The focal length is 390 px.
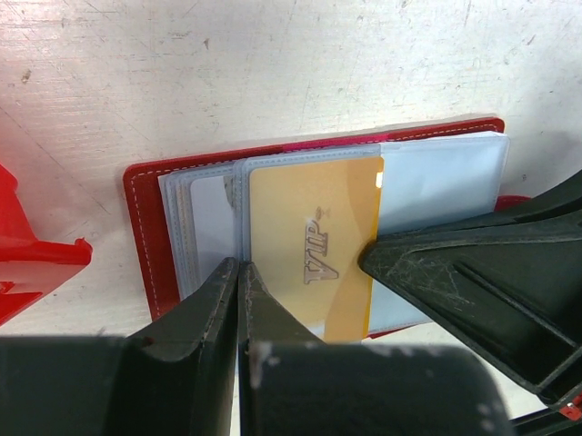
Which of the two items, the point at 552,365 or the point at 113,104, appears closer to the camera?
the point at 113,104

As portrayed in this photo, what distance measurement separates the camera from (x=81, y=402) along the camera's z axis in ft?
0.093

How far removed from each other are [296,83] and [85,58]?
0.069 meters

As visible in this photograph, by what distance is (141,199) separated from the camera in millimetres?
135

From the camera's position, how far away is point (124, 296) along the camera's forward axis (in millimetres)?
151

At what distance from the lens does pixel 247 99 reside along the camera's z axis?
5.36 inches

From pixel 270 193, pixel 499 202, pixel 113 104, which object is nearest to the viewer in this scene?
pixel 113 104

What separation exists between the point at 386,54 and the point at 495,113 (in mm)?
64

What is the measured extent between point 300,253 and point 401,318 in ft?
0.247

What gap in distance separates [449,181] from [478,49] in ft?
0.172

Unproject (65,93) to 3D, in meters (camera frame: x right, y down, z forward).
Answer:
(-0.069, -0.038, 0.114)

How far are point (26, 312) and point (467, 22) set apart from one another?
0.200m

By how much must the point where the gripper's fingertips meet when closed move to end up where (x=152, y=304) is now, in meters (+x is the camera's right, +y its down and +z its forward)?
(-0.036, 0.017, 0.007)

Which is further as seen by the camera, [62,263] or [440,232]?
[440,232]

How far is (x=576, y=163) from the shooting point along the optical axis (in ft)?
0.701

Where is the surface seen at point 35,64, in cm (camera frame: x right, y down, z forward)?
(-7.5, -4.5, 10.8)

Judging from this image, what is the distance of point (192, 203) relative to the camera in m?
0.138

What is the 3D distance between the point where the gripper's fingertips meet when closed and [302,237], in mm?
28

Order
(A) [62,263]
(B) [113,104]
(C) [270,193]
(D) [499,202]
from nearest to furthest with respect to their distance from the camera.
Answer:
(A) [62,263] < (B) [113,104] < (C) [270,193] < (D) [499,202]

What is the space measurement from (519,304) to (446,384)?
15.0 cm

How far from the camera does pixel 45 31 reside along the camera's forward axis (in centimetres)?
10.5

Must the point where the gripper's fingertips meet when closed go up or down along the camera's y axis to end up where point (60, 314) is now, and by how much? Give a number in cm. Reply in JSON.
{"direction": "down", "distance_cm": 1.9}

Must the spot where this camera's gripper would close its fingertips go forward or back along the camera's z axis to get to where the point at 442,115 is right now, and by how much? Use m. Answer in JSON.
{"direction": "forward", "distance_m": 0.022}

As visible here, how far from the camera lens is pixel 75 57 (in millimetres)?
111

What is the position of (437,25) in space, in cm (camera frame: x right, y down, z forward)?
(5.4, -7.1, 15.1)

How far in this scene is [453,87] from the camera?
166 millimetres
